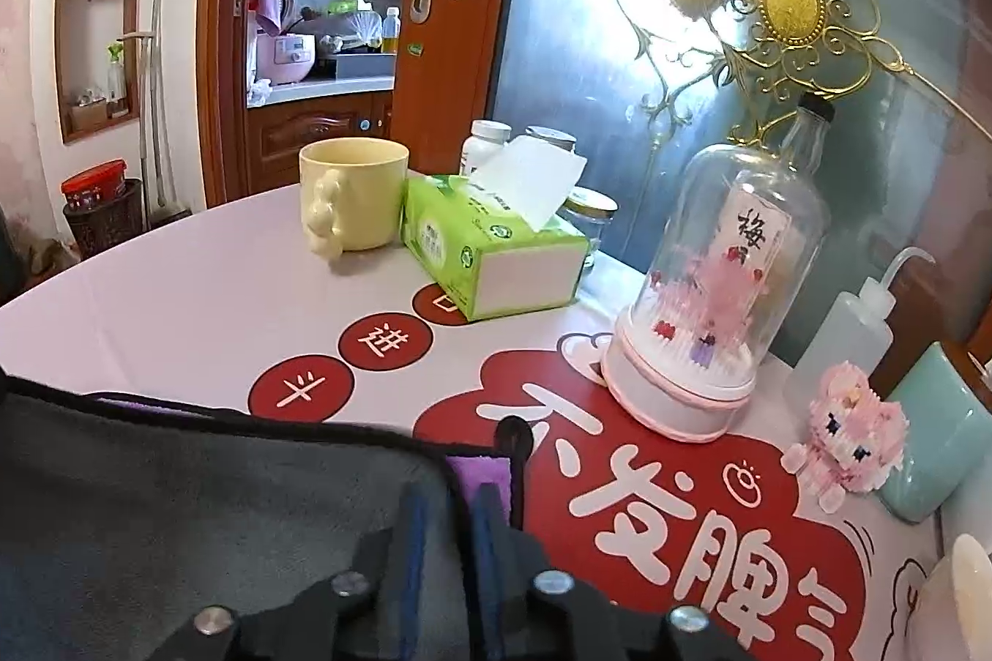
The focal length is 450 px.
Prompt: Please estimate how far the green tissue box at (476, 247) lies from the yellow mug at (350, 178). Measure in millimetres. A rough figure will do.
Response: about 120 millimetres

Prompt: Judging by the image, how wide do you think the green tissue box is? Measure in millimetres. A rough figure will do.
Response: about 81 millimetres

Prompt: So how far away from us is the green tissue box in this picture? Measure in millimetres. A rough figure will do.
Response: about 279 millimetres

